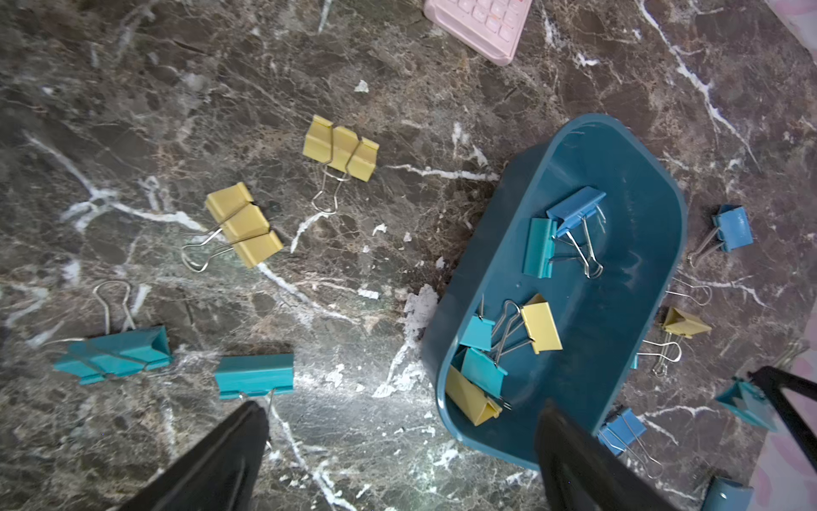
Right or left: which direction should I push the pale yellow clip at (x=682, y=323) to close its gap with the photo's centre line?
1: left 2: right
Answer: 1
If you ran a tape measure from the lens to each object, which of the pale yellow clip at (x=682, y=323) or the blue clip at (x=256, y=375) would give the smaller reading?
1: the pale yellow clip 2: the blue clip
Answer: 2
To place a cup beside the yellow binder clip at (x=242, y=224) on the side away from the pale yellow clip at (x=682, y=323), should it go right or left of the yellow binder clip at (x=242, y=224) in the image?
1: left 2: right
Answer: 1
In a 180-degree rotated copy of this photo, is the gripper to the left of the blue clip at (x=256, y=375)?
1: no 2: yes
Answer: 2
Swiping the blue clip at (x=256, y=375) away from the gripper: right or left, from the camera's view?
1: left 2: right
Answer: 1
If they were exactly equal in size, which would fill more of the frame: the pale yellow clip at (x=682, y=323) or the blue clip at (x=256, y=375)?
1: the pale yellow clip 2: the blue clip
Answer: 2
